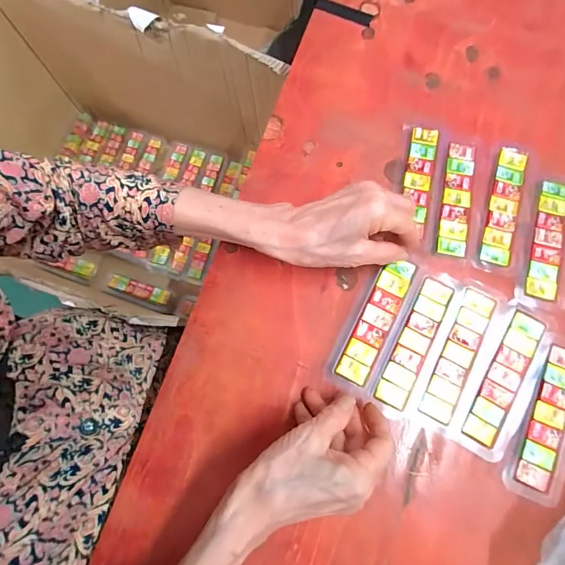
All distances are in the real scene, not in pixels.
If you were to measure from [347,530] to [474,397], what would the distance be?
6.18 inches

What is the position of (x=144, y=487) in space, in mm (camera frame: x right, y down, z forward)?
(-119, 176, 309)

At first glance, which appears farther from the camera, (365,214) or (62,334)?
(62,334)

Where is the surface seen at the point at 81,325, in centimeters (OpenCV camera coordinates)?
(-21.9, 4.7, 39.2)

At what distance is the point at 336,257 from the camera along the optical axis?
0.928 ft

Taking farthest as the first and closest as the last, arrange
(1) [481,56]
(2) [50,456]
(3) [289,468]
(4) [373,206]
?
(1) [481,56] → (2) [50,456] → (4) [373,206] → (3) [289,468]

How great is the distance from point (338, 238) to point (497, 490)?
0.246 meters

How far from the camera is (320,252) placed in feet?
0.919

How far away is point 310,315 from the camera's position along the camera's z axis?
0.339 metres

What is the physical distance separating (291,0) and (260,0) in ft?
0.358

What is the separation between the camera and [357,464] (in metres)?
0.244

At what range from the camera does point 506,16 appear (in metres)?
0.417

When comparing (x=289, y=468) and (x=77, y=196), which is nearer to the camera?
(x=289, y=468)

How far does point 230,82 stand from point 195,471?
533 millimetres

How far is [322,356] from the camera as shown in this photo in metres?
0.329

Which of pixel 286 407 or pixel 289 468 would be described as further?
pixel 286 407

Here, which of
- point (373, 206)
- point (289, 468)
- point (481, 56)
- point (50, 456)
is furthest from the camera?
point (481, 56)

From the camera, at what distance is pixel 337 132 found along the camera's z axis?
0.384m

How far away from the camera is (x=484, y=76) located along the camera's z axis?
40.0 cm

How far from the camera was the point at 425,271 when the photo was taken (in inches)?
13.28

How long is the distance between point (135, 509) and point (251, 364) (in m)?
0.153

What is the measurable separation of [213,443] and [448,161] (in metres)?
0.352

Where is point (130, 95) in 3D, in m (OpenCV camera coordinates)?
(-0.294, -0.361, 0.696)
